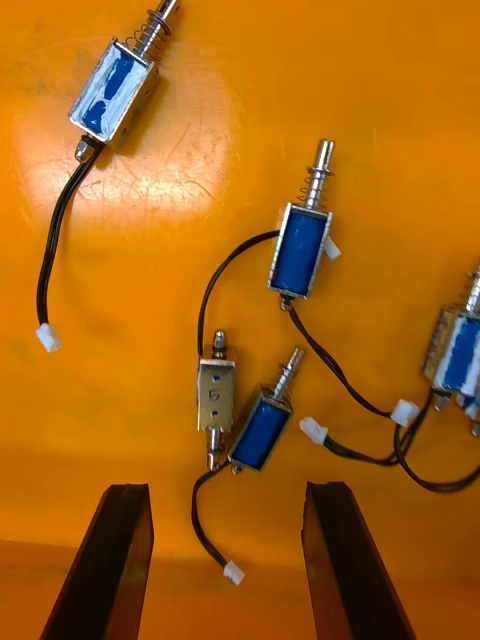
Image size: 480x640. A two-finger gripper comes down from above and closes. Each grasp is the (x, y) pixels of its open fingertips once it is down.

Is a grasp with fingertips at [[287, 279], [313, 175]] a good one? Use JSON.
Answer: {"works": false, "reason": "too_narrow"}

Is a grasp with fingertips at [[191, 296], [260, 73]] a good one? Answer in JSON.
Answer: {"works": false, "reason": "misses"}

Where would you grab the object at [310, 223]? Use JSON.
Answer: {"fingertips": [[248, 217], [350, 239]]}

